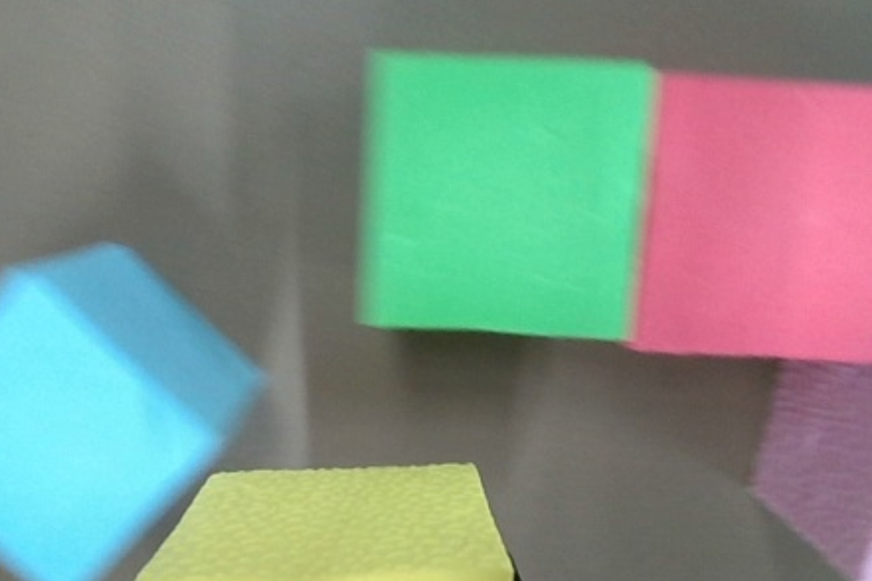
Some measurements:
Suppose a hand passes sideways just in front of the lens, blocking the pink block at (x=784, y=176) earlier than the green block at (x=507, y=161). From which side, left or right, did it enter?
right
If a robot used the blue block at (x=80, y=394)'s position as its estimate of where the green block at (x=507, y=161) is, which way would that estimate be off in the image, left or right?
left
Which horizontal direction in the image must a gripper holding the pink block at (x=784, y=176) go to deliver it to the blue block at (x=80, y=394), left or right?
left
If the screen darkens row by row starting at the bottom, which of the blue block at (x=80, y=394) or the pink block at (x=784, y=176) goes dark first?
the blue block
